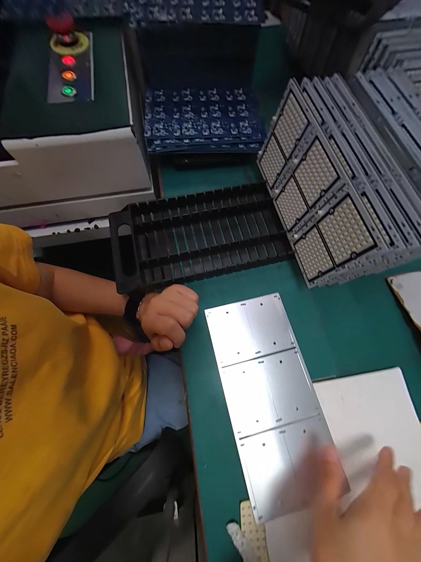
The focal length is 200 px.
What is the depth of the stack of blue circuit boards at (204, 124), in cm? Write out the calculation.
Edge pixels: (143, 121), (263, 120)
True size ≈ 21.2 cm
Size in the image = √((263 − 143)² + (121 − 120)²) = 120 px
Depth = focal length × true size / size in the image = 200 × 21.2 / 120 = 35.3 cm
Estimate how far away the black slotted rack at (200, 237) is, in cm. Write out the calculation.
Edge pixels: (112, 253), (280, 222)
True size ≈ 27.1 cm
Size in the image = √((280 − 112)² + (253 − 222)²) = 171 px
Depth = focal length × true size / size in the image = 200 × 27.1 / 171 = 31.7 cm
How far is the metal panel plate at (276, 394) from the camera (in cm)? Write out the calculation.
Edge pixels: (220, 306), (272, 517)
True size ≈ 28.3 cm
Size in the image = √((272 − 220)² + (517 − 306)²) = 217 px
Depth = focal length × true size / size in the image = 200 × 28.3 / 217 = 26.1 cm
